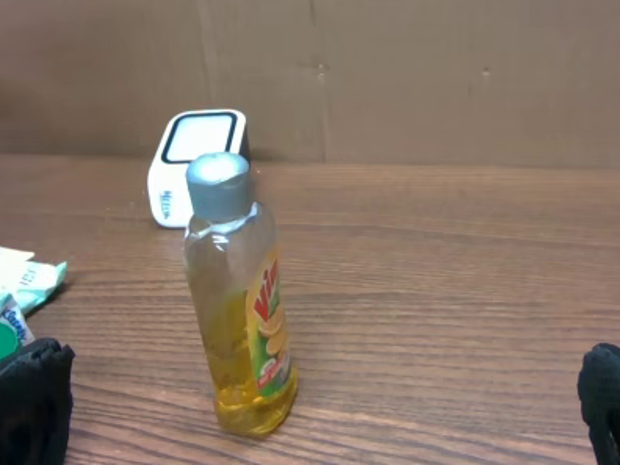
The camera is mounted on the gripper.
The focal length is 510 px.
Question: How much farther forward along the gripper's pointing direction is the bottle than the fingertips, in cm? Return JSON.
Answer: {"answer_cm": 13.5}

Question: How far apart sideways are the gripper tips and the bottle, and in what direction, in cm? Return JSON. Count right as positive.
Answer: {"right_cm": -5.0}

